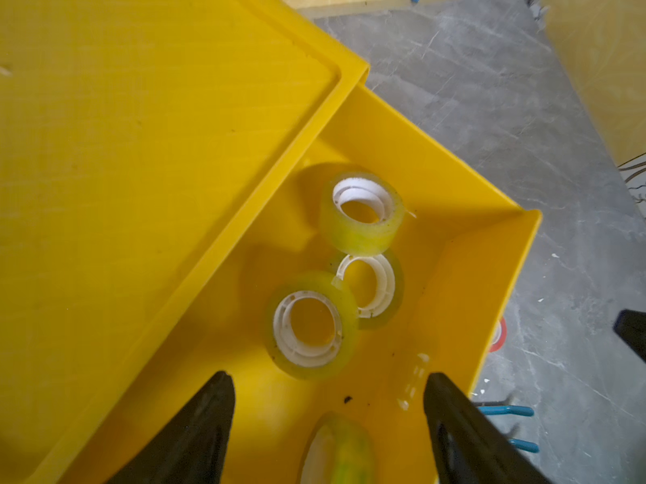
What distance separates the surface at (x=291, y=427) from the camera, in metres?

Looks like 0.149 m.

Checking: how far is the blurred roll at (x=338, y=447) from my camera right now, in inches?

About 5.1 in from the camera.

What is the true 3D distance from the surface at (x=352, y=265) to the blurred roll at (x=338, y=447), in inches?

My estimate is 3.4 in.

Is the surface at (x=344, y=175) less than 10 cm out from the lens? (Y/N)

N.

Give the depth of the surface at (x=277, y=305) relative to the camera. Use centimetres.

That's 13.7 cm.

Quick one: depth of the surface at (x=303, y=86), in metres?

Somewhere near 0.113 m.

